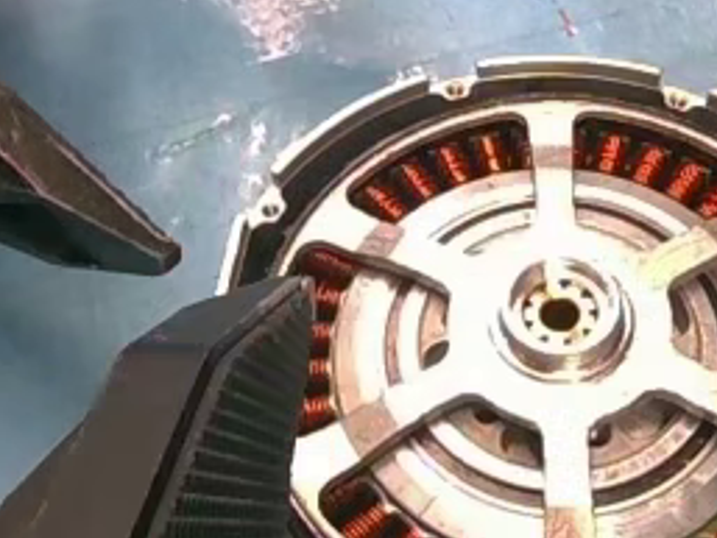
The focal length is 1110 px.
Not the pixel distance, the real one: how far is the spot at x=6, y=369 from the spot at x=246, y=65? Tell me briefly.
Answer:
Measured in 3D, the distance from the spot at x=6, y=369 to the spot at x=246, y=65 is 7.4 cm.
How much farther than the spot at x=548, y=263 is the spot at x=246, y=65 from the camera? Tell me briefly.
Answer:
Relative to the spot at x=548, y=263, the spot at x=246, y=65 is further back by 6.9 cm.
Say how far the spot at x=548, y=263 is from the spot at x=129, y=104. Tell me briefly.
Answer:
Taking depth into account, the spot at x=548, y=263 and the spot at x=129, y=104 are 10.2 cm apart.
Depth check: is the spot at x=129, y=104 in front of the spot at x=698, y=232 from the camera's point of view?
Answer:
No.
